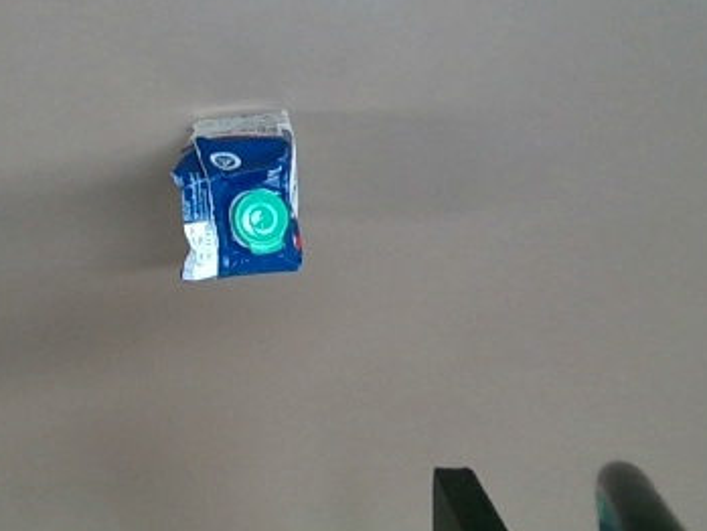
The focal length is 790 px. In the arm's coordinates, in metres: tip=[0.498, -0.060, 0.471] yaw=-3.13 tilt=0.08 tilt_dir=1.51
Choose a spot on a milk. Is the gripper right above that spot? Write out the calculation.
Milk: at (244, 223)
Going straight down, the gripper lands at: (232, 211)
Gap right in the image ≈ 0.006 m
Gap up in the image ≈ -0.007 m
Image right, in the arm's axes = (cos(yaw), sin(yaw)) = (cos(-3.13), sin(-3.13)) = (-1.000, -0.012)
Image up, in the arm's axes = (-sin(yaw), cos(yaw)) = (0.012, -1.000)
Move = gap right × image right + gap up × image up = 0.006 × (-1.000, -0.012) + (-0.007) × (0.012, -1.000) = (-0.006, 0.007) m
Target = tip + move = (0.498, -0.060) + (-0.006, 0.007) = (0.492, -0.053) m
Length of the move = √((-0.006)² + 0.007²) = 0.009 m
Lined up (within 0.02 m)? 0.009 < 0.02, so yes
